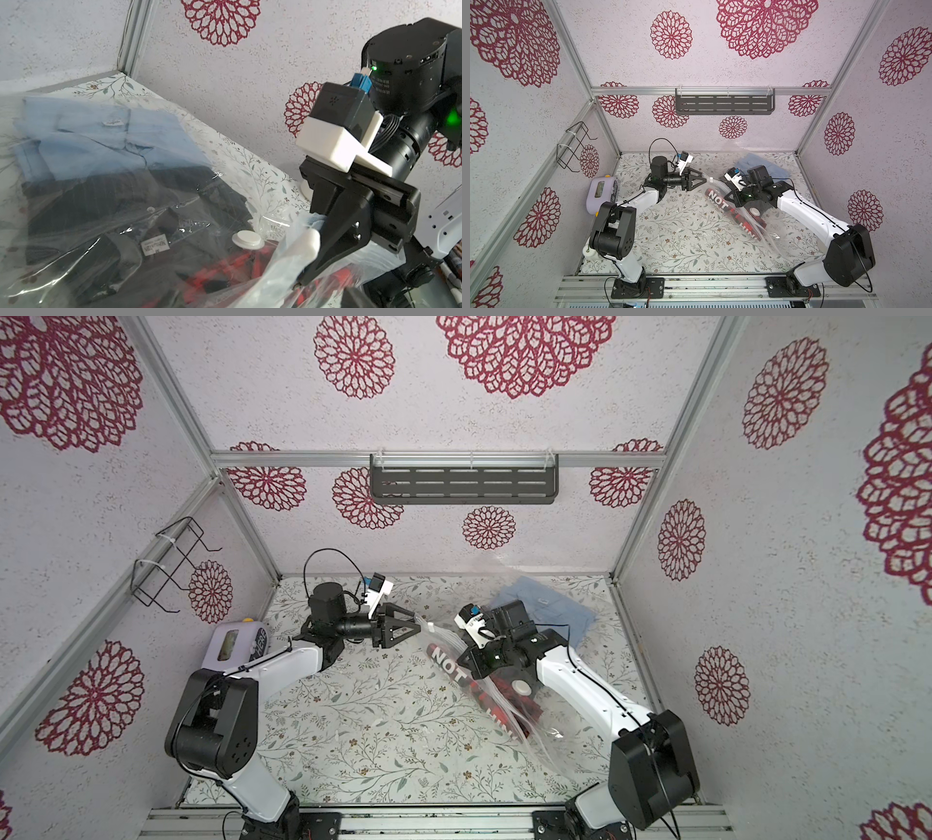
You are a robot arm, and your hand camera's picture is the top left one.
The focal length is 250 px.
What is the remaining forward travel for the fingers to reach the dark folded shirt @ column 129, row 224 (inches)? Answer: Still 8.3 in.
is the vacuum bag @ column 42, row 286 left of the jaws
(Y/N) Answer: Y.
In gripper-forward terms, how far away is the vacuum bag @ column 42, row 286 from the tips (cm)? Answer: Around 10.9 cm forward.
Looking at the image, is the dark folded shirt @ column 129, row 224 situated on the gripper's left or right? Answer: For the dark folded shirt @ column 129, row 224, it's left.
